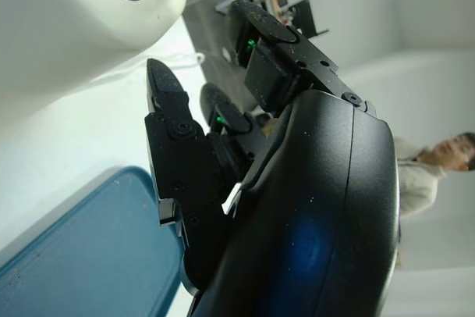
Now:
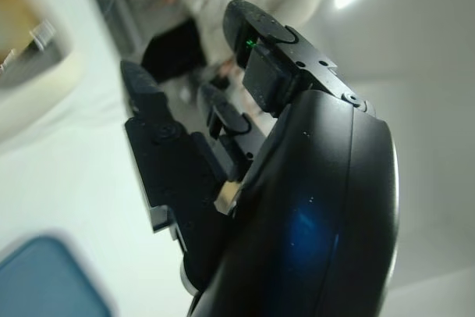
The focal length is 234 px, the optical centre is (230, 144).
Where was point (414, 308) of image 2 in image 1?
[441, 294]
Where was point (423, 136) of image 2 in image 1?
out of view
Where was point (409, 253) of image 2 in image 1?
[447, 240]
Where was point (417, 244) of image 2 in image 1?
[458, 233]
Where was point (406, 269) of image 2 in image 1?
[440, 256]
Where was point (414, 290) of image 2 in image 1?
[445, 276]
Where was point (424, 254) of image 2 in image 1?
[463, 244]
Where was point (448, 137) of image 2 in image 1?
out of view
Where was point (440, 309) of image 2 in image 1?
[468, 299]
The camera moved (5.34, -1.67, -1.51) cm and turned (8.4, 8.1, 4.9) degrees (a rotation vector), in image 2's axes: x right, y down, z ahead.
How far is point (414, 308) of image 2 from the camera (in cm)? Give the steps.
Same point in image 1: (441, 294)
Lens distortion: too large to triangulate
Estimated depth ≈ 268.4 cm
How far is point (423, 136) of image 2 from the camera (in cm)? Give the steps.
Same point in image 1: out of view, so can't triangulate
Estimated depth ≈ 295.0 cm
